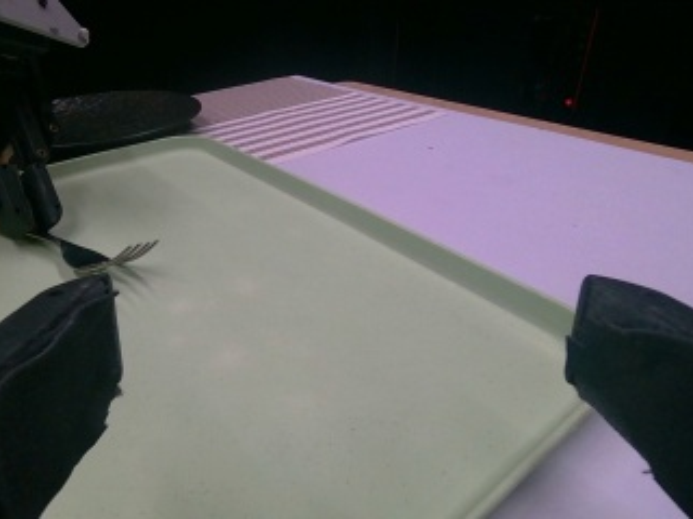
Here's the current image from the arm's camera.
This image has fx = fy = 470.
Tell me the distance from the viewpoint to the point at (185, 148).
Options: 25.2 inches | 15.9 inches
15.9 inches
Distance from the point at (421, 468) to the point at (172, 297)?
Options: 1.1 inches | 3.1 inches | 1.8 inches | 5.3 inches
5.3 inches
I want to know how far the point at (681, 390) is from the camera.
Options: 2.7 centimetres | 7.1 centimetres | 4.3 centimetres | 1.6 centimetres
7.1 centimetres
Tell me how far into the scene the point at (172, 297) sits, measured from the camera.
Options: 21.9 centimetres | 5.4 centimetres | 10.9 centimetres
21.9 centimetres
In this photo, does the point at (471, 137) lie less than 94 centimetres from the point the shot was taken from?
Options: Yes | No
Yes
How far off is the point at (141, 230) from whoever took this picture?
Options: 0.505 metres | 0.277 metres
0.277 metres
